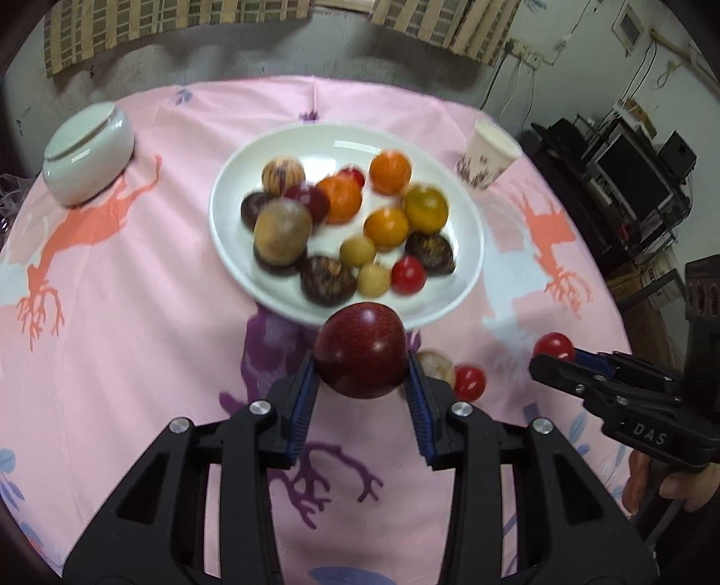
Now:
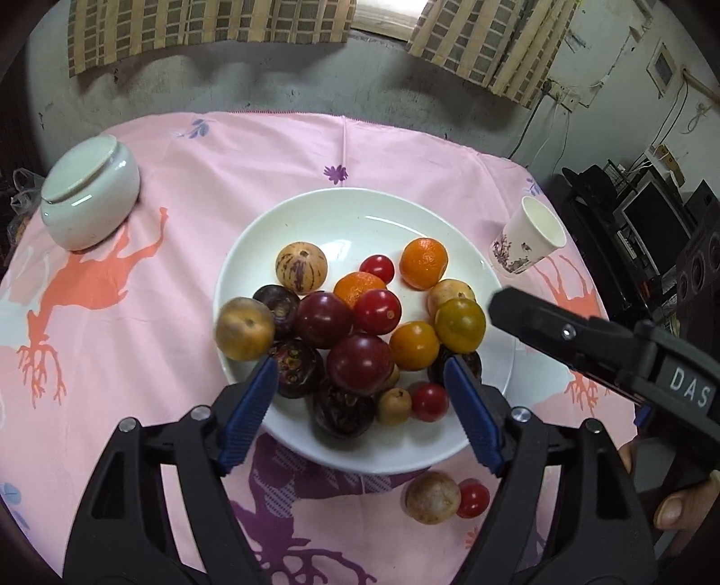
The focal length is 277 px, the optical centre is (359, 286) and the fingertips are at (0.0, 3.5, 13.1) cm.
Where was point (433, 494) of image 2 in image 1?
[426, 365]
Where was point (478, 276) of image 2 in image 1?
[443, 184]
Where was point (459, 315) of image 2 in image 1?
[422, 198]
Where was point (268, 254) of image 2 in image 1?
[252, 173]
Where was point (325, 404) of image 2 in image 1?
[311, 273]
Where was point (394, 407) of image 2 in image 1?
[375, 277]
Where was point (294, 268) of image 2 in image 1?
[278, 173]
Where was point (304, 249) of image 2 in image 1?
[286, 159]
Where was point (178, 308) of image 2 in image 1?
[174, 224]
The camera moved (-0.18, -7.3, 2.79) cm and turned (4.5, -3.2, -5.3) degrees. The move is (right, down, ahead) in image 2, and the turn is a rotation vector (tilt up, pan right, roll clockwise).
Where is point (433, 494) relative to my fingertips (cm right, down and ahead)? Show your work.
Match in image 1: (426, 365)
Lens distortion: too large to triangulate
Estimated depth ≈ 14.9 cm
Right of the camera ≈ 5.2 cm
Down from the camera ≈ 14.6 cm
Offset = (right, down, depth) - fingertips = (5.2, 14.6, 14.9) - (0.0, 3.5, 13.1) = (5.2, 11.1, 1.8) cm
Between the fingers? no
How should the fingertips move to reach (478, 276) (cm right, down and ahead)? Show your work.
Match in image 1: (443, 184)
Lens distortion: too large to triangulate
Estimated depth ≈ 26.9 cm
Right of the camera ≈ 12.3 cm
Down from the camera ≈ -1.0 cm
Offset = (right, down, depth) - fingertips = (12.3, -1.0, 26.9) - (0.0, 3.5, 13.1) = (12.3, -4.5, 13.8) cm
Between the fingers? no
